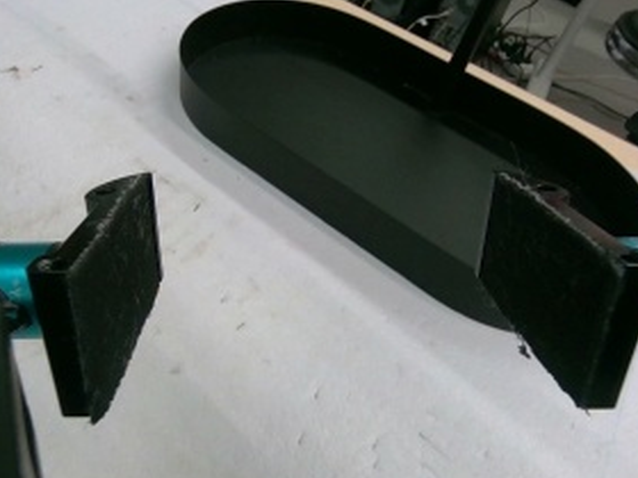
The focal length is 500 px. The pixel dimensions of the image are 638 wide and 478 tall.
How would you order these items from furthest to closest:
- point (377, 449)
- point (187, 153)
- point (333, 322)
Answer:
point (187, 153) > point (333, 322) > point (377, 449)

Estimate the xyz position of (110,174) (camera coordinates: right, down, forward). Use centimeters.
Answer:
(-10.8, -3.4, 24.6)

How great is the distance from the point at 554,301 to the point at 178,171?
0.684ft

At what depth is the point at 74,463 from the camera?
0.159m

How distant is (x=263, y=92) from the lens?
1.060 ft

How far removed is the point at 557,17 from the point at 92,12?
83.41 inches

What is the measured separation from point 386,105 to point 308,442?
9.19 inches

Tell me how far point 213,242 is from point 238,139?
6.4 centimetres

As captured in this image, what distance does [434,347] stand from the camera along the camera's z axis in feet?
0.740

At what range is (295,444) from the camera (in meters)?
0.182

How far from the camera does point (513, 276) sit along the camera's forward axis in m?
0.105

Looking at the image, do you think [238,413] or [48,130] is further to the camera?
[48,130]

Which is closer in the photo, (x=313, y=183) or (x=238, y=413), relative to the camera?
(x=238, y=413)

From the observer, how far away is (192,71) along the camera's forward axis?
31.5 cm

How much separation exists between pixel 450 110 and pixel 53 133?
0.829 ft

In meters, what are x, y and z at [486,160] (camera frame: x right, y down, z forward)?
(0.106, -0.050, 0.324)

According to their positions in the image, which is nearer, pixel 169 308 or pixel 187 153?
pixel 169 308

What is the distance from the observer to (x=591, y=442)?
21.3 cm

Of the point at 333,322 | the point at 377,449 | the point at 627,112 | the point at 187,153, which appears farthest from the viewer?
the point at 627,112

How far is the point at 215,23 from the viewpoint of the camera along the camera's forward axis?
0.326 m

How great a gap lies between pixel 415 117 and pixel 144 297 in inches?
10.82

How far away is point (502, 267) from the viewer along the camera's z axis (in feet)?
0.357

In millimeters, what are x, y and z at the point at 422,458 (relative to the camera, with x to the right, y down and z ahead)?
(39, 83, 191)
